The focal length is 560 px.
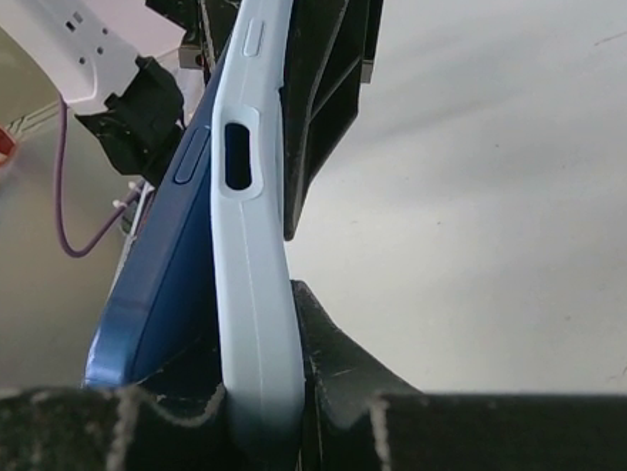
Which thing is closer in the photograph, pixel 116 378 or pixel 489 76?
pixel 116 378

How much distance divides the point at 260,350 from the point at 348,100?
6.10 inches

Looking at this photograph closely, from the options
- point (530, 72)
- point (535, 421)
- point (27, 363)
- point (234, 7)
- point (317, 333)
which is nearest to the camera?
point (535, 421)

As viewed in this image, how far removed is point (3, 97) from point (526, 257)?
1678 mm

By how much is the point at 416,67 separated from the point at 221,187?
483 millimetres

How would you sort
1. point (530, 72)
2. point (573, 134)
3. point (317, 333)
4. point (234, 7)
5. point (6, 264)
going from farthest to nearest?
point (6, 264), point (530, 72), point (573, 134), point (234, 7), point (317, 333)

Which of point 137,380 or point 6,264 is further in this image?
point 6,264

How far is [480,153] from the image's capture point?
1.444 feet

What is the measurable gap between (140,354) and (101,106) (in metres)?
0.414

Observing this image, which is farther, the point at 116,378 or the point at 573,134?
the point at 573,134

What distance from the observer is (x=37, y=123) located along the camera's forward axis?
93.7 centimetres

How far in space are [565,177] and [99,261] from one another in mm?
465

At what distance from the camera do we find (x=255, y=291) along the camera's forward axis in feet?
0.278

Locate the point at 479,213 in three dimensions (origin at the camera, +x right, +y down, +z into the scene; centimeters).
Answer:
(11.9, -1.6, 40.9)

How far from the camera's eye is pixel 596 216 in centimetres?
36.7

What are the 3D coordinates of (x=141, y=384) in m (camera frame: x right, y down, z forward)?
(-0.025, 0.022, 0.081)

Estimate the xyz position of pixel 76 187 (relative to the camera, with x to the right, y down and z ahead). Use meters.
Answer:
(-0.319, -0.064, 0.729)

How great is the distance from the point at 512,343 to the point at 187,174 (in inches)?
11.25

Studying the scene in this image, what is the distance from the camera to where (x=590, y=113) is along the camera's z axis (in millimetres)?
414

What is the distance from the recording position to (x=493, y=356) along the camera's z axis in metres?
0.346

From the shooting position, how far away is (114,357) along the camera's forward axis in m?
0.085

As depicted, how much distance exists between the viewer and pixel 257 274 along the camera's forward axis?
0.282 ft

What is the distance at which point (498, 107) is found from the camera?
18.09 inches
